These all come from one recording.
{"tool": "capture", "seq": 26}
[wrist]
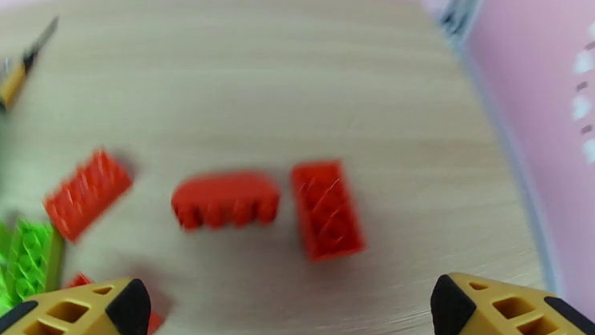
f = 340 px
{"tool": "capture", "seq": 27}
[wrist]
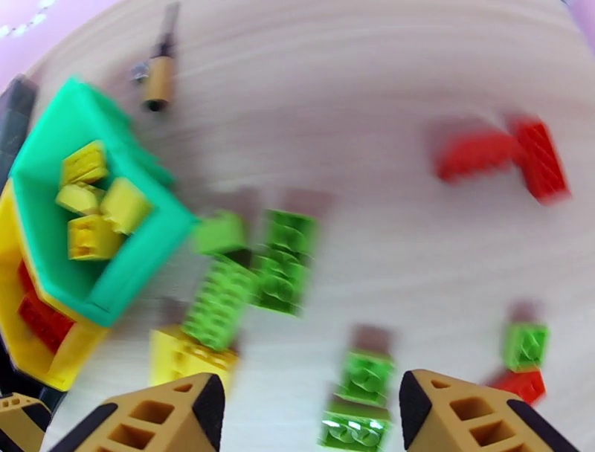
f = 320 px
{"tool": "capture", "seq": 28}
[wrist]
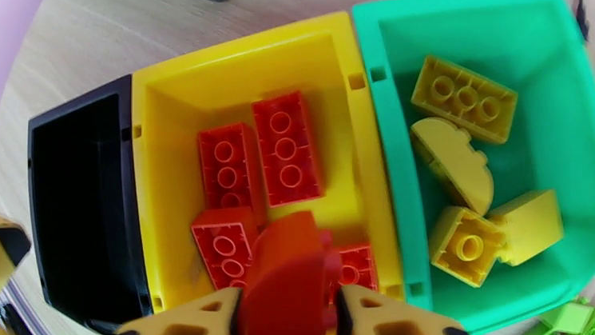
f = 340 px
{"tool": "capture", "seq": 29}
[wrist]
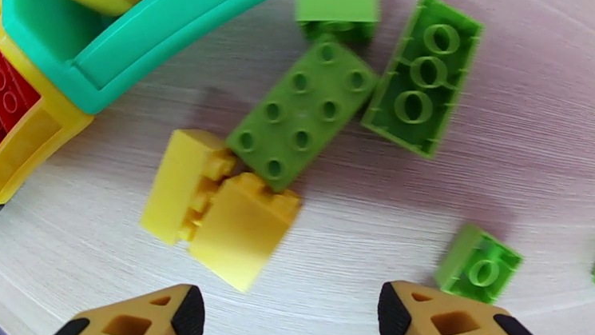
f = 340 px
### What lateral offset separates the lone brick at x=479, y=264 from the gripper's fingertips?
Right by 8.5 cm

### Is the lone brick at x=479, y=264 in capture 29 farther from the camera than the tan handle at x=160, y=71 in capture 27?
No

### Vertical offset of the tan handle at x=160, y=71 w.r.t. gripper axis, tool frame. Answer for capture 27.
Up by 11.1 cm

